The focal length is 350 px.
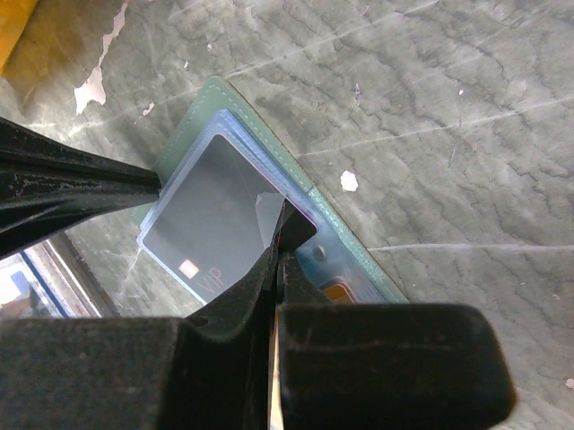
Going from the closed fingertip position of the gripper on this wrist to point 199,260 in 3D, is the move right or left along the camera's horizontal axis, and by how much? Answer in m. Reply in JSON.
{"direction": "left", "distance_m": 0.043}

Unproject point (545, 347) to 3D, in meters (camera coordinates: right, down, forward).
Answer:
(0.081, 0.043, 0.112)

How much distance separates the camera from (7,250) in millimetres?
132

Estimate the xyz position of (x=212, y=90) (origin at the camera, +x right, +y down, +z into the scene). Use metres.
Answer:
(-0.033, -0.049, 0.142)

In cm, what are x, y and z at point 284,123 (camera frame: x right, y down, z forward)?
(-0.3, -3.3, 13.2)

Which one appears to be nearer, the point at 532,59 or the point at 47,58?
the point at 532,59

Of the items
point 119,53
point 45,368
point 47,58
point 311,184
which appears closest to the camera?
point 45,368

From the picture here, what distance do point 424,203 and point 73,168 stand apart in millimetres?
126

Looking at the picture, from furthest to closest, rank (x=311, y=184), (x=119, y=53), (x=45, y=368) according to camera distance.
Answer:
(x=119, y=53) > (x=311, y=184) > (x=45, y=368)

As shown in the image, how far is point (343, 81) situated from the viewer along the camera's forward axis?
0.378ft

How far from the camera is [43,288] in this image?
12.67 inches

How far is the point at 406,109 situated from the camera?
10.8 cm

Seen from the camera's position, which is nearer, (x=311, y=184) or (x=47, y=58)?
(x=311, y=184)

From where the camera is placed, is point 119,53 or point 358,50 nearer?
point 358,50

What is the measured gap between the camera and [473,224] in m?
0.110

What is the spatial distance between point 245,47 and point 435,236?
96mm

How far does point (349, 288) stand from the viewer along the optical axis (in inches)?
5.52

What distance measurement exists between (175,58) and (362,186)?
0.315 feet

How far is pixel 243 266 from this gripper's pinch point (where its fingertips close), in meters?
0.025

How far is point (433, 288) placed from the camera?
0.125 metres

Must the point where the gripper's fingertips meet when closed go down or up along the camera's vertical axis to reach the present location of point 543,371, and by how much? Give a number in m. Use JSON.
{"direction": "down", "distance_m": 0.036}

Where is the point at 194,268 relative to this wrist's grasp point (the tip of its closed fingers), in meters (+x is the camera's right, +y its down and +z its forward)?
(-0.047, 0.011, 0.028)

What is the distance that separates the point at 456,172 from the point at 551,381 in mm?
77

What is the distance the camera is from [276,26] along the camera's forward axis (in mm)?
120

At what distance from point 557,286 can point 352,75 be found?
0.294 ft

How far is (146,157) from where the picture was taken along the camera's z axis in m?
0.181

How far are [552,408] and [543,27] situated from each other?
0.393 ft
